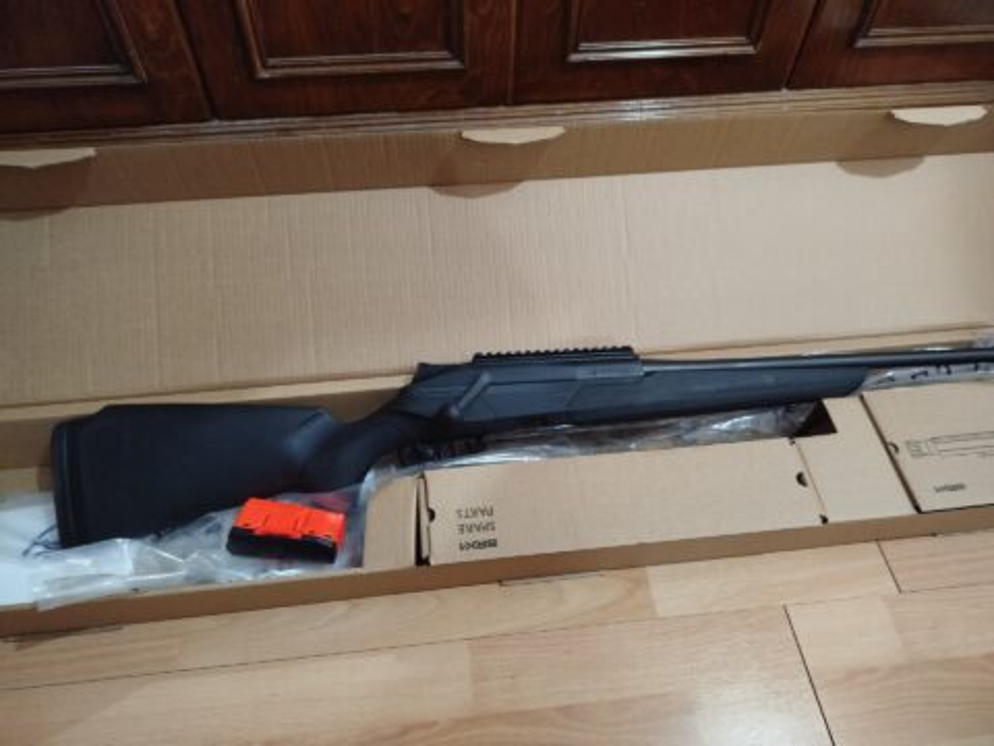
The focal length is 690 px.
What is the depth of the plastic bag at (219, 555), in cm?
58.7
